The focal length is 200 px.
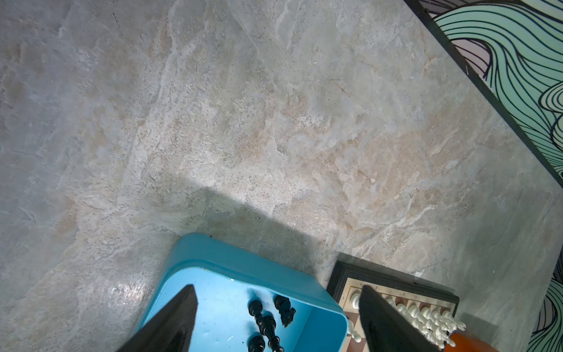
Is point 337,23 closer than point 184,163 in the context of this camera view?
No

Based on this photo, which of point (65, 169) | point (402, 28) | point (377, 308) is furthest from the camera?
point (402, 28)

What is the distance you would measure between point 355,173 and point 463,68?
0.854ft

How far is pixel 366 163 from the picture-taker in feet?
0.86

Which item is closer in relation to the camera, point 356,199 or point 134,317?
point 134,317

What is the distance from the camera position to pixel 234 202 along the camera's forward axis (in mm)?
205

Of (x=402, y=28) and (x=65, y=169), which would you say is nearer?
(x=65, y=169)

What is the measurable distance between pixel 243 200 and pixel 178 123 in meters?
0.09

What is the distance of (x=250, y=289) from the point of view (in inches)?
8.66

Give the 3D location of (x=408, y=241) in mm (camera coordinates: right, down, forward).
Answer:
(204, 88, 310)

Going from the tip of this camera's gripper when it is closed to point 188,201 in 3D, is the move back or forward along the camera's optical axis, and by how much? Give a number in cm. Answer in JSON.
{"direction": "forward", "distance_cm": 9.5}

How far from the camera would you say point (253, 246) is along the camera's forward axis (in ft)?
0.72

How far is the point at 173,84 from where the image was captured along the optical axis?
0.17 m

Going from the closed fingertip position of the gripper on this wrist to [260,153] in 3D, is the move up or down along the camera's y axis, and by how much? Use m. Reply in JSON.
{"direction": "up", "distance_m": 0.078}

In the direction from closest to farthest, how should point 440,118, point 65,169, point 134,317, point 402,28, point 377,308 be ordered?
point 377,308 < point 65,169 < point 134,317 < point 402,28 < point 440,118

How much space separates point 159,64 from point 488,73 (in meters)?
0.51

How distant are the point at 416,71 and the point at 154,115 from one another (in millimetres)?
330

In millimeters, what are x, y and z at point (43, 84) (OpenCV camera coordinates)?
(-171, -66, 145)

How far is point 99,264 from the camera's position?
16.9 cm

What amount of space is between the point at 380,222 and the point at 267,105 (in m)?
0.22

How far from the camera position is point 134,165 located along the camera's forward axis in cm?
17.1

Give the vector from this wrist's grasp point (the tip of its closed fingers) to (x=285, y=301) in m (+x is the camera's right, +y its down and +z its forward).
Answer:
(0.010, 0.077, 0.133)

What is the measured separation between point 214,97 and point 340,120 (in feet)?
0.48

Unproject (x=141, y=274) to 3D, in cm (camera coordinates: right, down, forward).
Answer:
(-12.5, 8.0, 18.2)

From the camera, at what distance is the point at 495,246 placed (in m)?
0.41

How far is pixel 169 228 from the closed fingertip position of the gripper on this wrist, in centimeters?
13.7

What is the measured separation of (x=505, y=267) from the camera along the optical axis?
1.432ft
